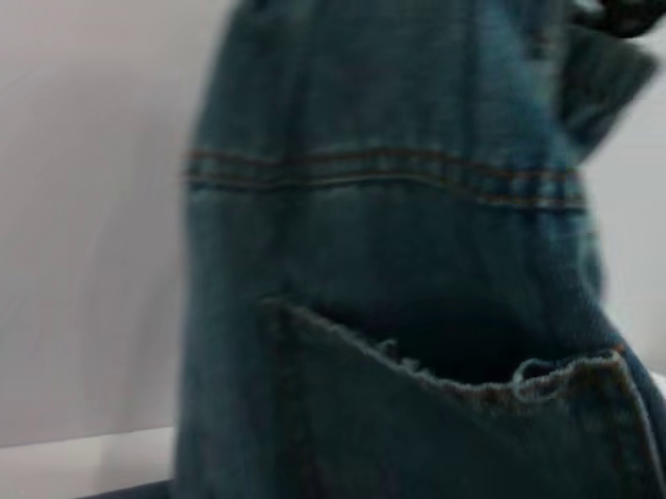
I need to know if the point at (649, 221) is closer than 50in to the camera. yes
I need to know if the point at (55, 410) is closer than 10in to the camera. no
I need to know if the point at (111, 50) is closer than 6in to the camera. no
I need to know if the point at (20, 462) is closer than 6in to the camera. no
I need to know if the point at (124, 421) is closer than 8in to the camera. no
